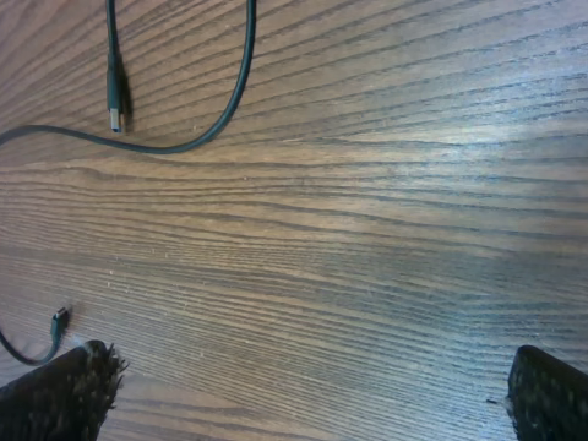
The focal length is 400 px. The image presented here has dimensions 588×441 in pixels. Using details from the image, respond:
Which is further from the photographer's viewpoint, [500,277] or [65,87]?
[65,87]

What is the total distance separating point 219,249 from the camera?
0.244m

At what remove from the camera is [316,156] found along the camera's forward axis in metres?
0.200

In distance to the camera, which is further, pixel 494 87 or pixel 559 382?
pixel 494 87

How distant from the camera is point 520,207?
0.507 ft

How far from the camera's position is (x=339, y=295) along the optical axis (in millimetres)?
205

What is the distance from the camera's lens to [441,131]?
6.53 inches

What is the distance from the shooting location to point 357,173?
190 mm

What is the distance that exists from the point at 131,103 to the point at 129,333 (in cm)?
16.8

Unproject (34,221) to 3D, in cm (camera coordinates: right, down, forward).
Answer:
(-22.0, 0.1, 35.2)

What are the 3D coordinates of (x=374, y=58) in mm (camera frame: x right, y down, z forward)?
(36, -73, 176)

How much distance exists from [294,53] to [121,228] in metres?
0.178

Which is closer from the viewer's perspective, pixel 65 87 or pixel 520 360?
pixel 520 360

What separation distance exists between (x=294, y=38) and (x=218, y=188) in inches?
3.67

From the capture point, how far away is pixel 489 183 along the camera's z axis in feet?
0.522

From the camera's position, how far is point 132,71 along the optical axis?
0.853ft

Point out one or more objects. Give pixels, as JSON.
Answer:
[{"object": "lone strand", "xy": [230, 103]}]

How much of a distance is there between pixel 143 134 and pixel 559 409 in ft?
0.847
